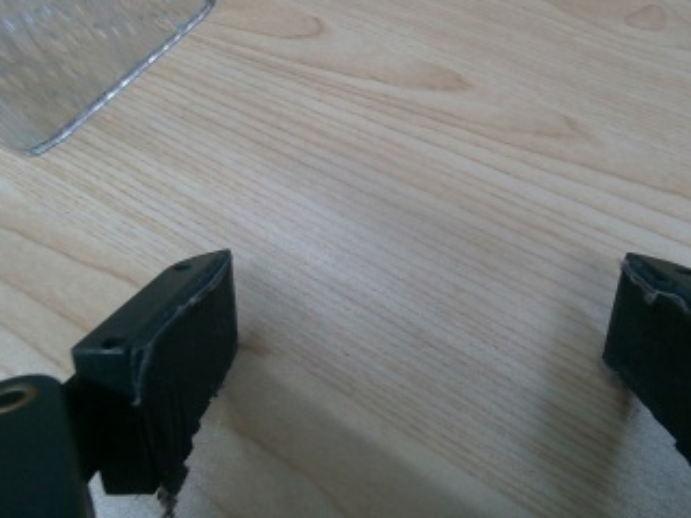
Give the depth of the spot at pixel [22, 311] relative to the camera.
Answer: 0.111 meters
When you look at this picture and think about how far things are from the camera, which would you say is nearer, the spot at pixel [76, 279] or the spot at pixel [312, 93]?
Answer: the spot at pixel [76, 279]
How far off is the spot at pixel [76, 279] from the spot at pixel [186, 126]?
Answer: 0.050 meters
